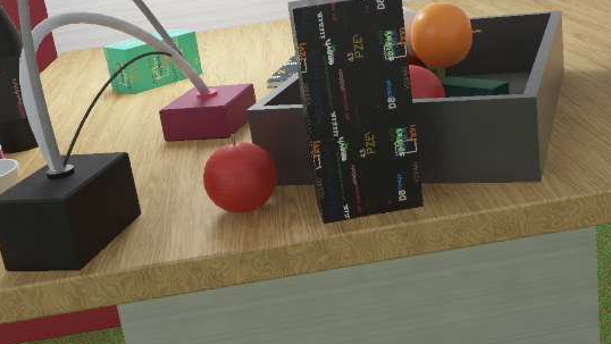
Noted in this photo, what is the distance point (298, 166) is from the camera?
786 mm

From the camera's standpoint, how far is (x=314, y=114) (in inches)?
26.21

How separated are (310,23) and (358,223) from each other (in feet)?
0.544

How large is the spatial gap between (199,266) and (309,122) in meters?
0.143

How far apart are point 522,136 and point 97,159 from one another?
36.6cm

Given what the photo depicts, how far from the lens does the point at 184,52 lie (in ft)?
4.278

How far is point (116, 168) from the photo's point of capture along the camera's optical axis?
735 millimetres

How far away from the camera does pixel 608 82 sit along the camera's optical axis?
0.971 m

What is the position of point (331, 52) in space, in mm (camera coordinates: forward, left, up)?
(652, -20, 92)

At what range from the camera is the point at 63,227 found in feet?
2.183

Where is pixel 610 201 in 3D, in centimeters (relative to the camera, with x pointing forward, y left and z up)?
(68.1, -24.7, -2.4)

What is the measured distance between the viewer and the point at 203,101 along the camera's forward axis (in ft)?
3.251

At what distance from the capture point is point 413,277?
1950 mm

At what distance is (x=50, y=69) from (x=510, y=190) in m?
1.078

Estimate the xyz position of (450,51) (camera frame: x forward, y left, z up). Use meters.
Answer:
(0.916, -0.157, 0.131)

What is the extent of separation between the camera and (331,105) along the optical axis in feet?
2.181
